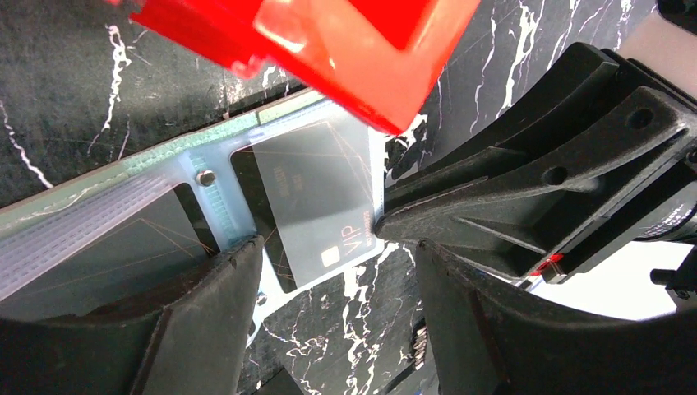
**what depth is the card seen at (316,197) at**
Looks like 15.4 cm.

**How far does the camera sit from the holder seen at (123,218)?**
10.9 cm or so.

**Estimate the distance between the camera and pixel (440,308).**
Roughly 11.4 cm from the viewpoint.

**Camera-wise, the bin seen at (329,41) or pixel (582,257), which is closer?**
The bin seen at (329,41), by the look of it.

**Tell me whether pixel (685,183) is closer to the camera than pixel (516,56).**
Yes.

**Which sits further from the lens, pixel (284,298) or pixel (287,211)?**
Probably pixel (284,298).

**Say the depth of pixel (606,77).**
I'd estimate 15.0 cm.

